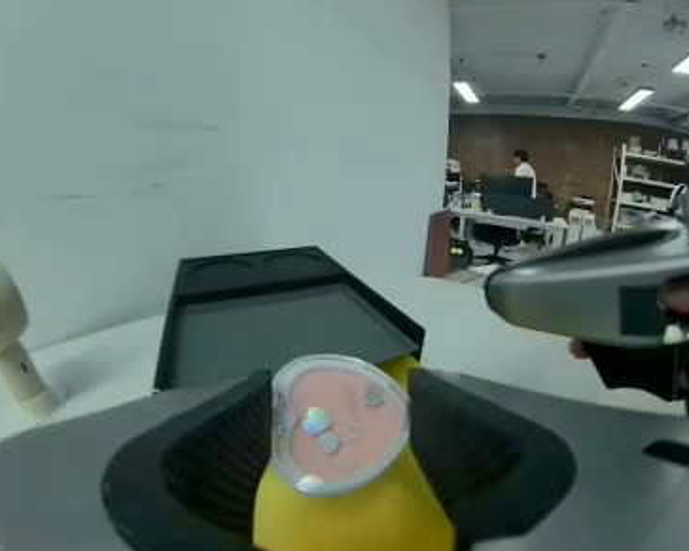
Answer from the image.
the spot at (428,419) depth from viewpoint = 8.8 cm
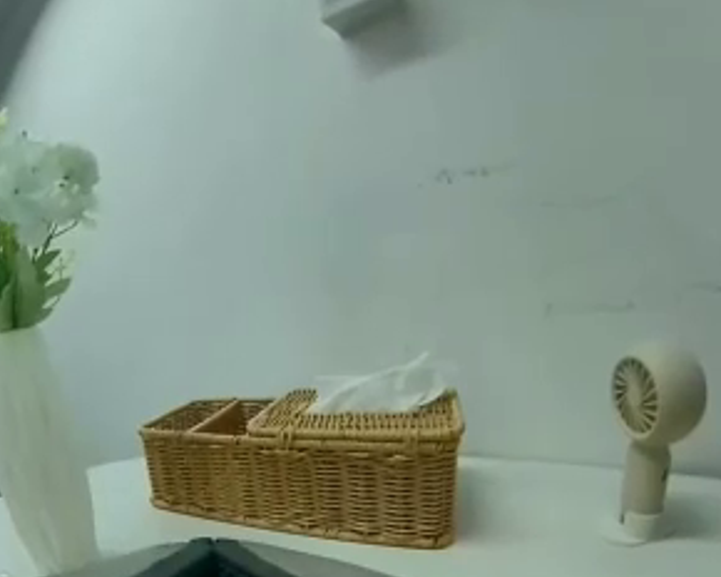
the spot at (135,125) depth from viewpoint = 73.1 cm
